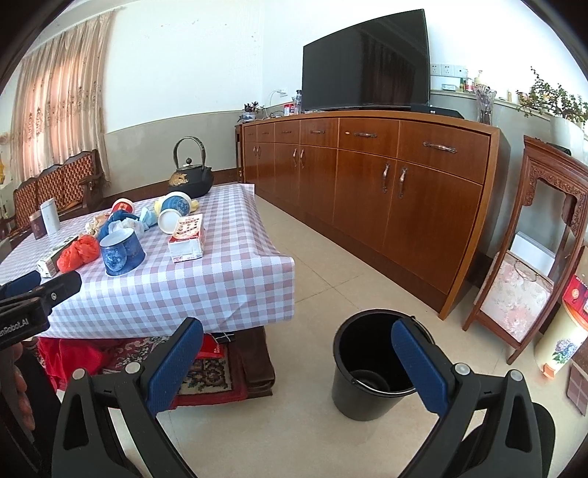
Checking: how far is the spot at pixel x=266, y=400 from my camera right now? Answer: Approximately 19.9 inches
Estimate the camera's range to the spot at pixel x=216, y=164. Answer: Approximately 106.7 inches
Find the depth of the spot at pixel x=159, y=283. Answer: Approximately 11.3 inches
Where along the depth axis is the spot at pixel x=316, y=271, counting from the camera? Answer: Approximately 42.8 inches
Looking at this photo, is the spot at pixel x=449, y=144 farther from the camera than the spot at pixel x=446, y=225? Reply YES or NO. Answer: NO
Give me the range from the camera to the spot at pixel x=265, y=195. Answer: Approximately 81.9 inches
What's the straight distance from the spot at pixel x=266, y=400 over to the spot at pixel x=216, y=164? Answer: Approximately 109.4 inches
